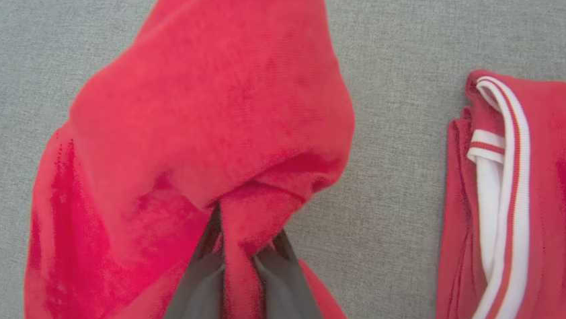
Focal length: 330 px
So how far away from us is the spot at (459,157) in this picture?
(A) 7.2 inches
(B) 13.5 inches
(A) 7.2 inches
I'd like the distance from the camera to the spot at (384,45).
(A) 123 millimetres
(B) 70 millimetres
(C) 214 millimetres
(C) 214 millimetres
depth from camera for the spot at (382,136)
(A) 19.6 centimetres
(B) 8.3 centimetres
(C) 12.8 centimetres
(A) 19.6 centimetres
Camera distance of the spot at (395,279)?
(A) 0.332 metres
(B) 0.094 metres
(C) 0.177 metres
(C) 0.177 metres
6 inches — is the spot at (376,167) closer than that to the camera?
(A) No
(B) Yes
(A) No
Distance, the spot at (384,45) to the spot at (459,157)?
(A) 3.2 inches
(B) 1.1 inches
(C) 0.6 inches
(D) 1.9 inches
(A) 3.2 inches
